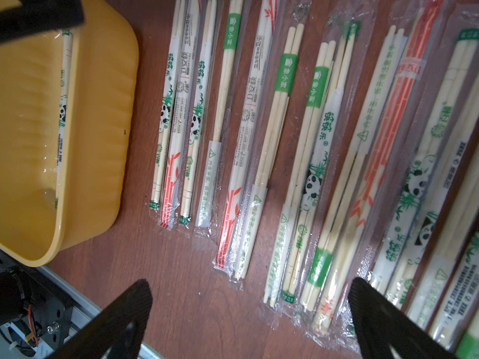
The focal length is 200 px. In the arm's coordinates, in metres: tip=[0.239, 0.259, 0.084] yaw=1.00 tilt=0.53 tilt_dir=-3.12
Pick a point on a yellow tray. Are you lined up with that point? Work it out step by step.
Yellow tray: pixel (18, 218)
Where the gripper would land: (281, 243)
Offset right in the image ≈ -0.291 m
Offset up in the image ≈ 0.001 m
Image right, in the arm's axes = (cos(yaw), sin(yaw)) = (cos(1.00), sin(1.00)) = (0.540, 0.841)
Image up, in the arm's axes = (-sin(yaw), cos(yaw)) = (-0.841, 0.540)
Move = offset right × image right + offset up × image up = -0.291 × (0.540, 0.841) + 0.001 × (-0.841, 0.540) = (-0.158, -0.244) m
New position = tip + move = (0.239, 0.259) + (-0.158, -0.244) = (0.081, 0.015) m
Distance to move = √((-0.158)² + (-0.244)²) = 0.291 m
Lined up (within 0.02 m)? 0.291 ≥ 0.02, so no
